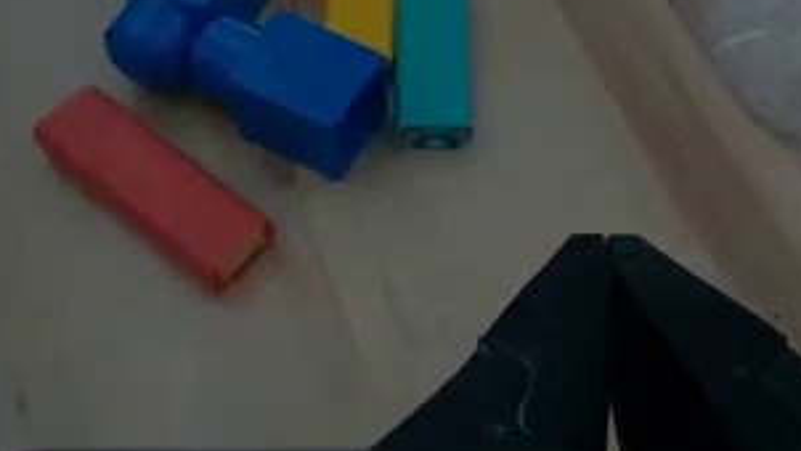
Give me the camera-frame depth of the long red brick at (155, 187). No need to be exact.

25 centimeters

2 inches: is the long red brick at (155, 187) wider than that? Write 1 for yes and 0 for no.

0

